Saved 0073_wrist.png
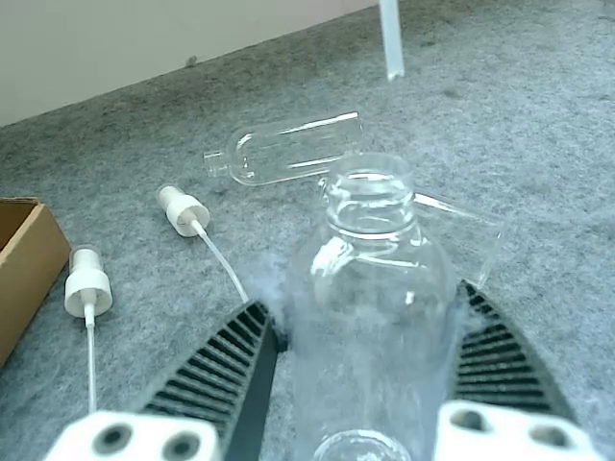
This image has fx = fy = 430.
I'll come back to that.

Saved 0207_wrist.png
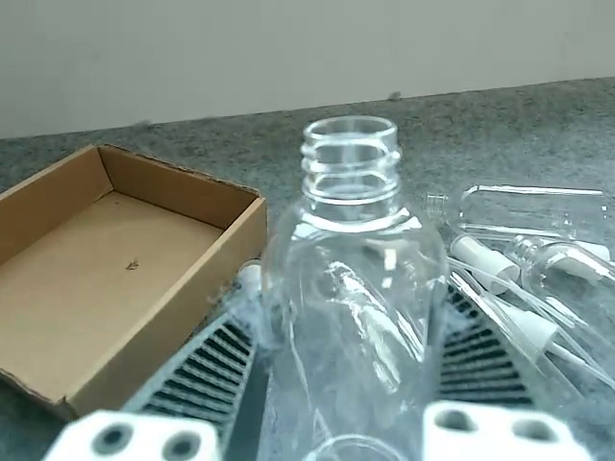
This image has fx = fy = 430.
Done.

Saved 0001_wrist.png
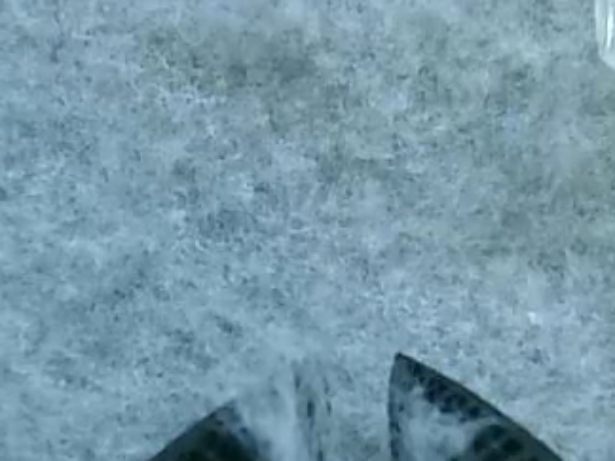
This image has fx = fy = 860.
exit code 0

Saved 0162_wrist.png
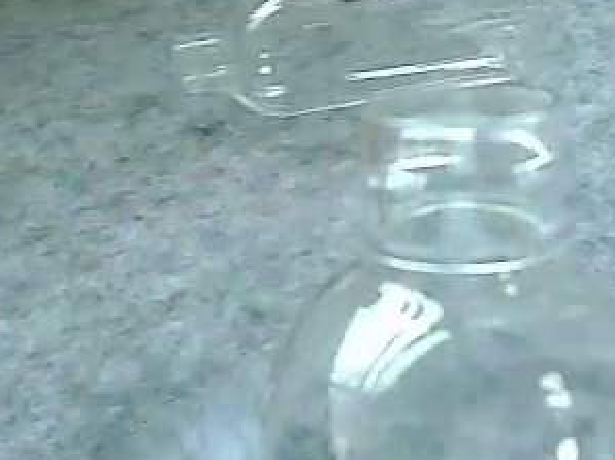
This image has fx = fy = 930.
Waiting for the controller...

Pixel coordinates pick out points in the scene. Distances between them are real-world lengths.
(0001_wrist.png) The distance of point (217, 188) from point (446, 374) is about 4.7cm.
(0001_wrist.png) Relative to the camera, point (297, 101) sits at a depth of 13.7cm.
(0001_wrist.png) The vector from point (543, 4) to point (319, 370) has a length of 6.8cm.
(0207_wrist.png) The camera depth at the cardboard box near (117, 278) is 27.5cm.
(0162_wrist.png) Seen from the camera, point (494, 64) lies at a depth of 32.8cm.
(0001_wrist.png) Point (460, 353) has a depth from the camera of 13.2cm.
